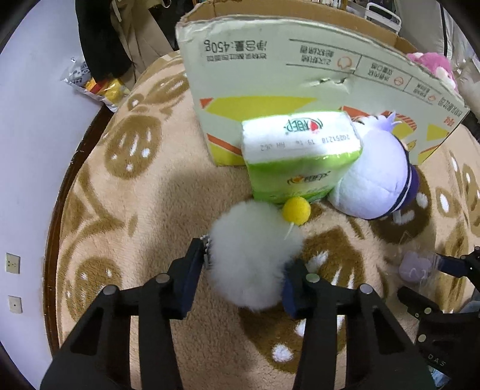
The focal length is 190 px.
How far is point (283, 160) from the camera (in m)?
0.07
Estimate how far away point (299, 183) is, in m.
0.08
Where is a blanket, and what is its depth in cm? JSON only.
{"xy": [126, 210], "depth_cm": 16.2}
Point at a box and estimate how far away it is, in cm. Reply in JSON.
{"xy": [270, 75], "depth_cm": 7.1}
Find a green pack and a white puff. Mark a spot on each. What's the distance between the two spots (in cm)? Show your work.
Green pack: at (300, 156), depth ≈ 6.9 cm
White puff: at (255, 255), depth ≈ 9.0 cm
Offset across the image ≈ 4.8 cm
Depth offset = 9.0 - 6.9 = 2.1 cm
Total distance = √(offset across the image² + depth offset²) = √(4.8² + 2.1²) = 5.2 cm
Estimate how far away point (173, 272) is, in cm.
8.3
